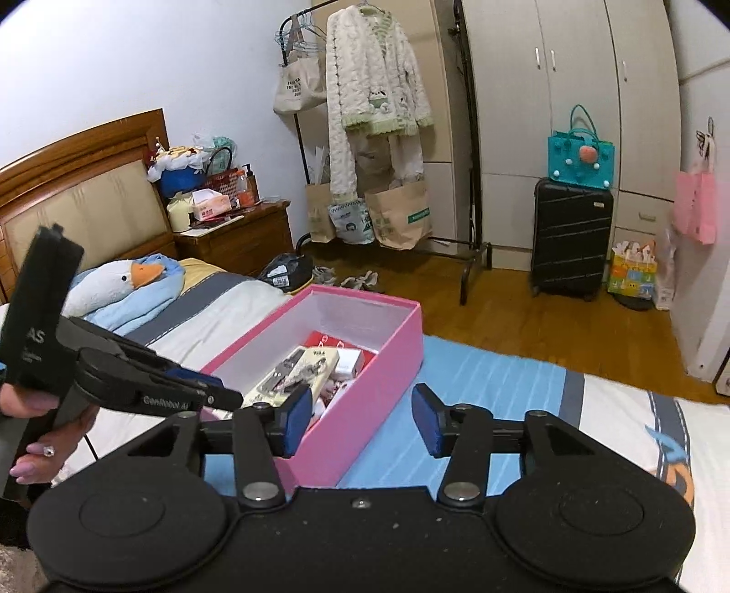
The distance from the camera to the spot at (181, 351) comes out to 0.66 m.
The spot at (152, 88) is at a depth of 0.99 m.
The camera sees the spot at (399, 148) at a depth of 1.56 m.
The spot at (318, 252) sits 2.05 m from the camera.
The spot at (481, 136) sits 1.36 m from the camera.
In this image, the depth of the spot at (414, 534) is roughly 0.05 m.
